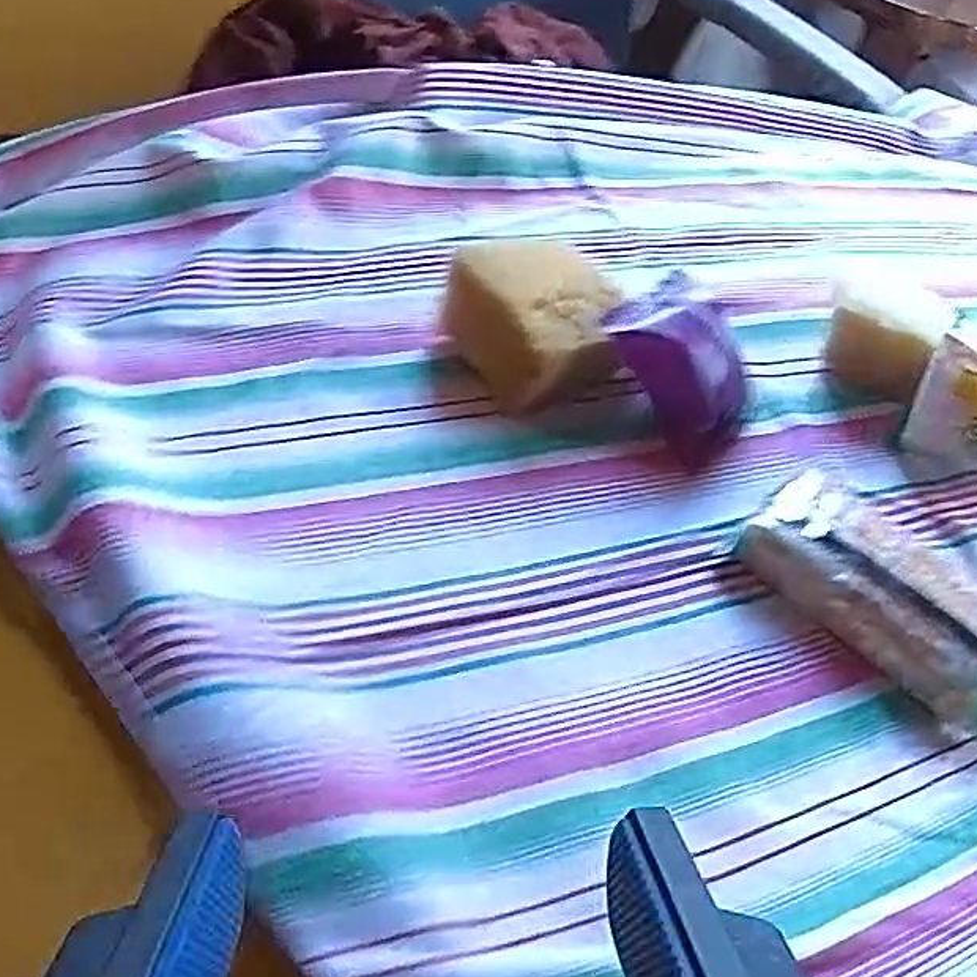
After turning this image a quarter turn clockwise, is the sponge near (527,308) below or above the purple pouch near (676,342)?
above
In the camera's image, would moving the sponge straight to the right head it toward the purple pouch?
yes
